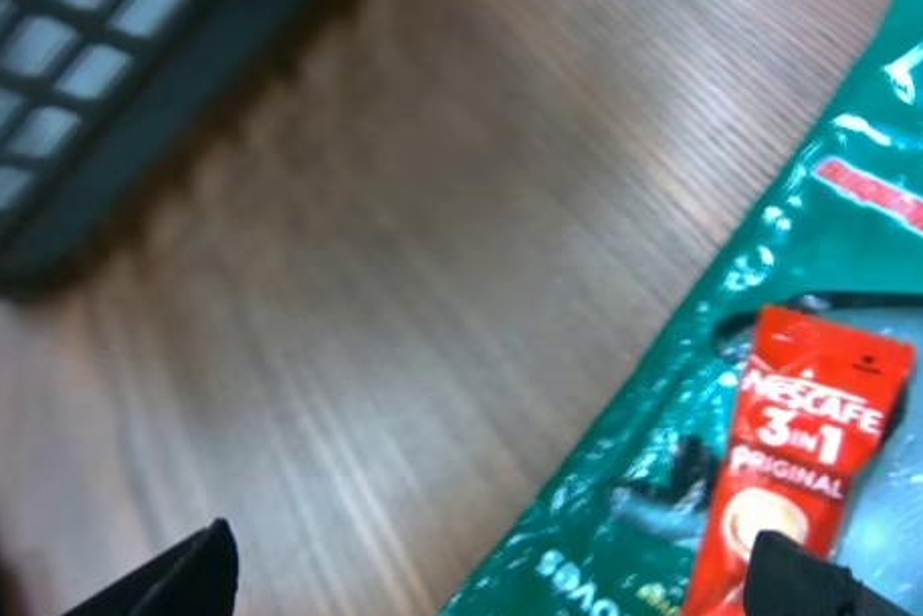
- the packet at [827, 372] left-right relation to gripper: right
- forward reach from fingertips to the packet at [827, 372] (centimeters): 6.9
